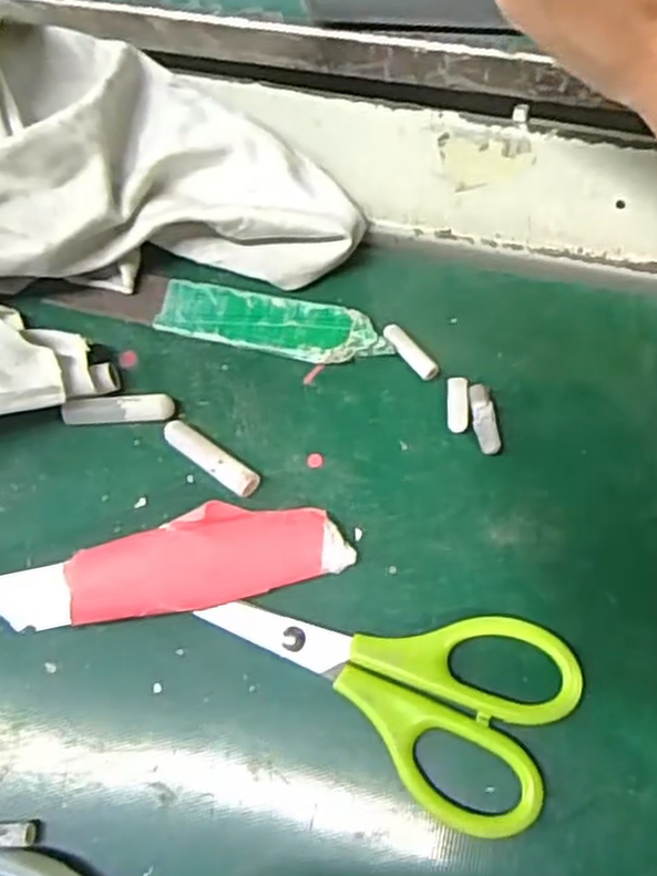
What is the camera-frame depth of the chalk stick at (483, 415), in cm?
24.0
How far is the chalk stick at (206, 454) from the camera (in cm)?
24.2
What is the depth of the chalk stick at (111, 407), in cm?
24.6
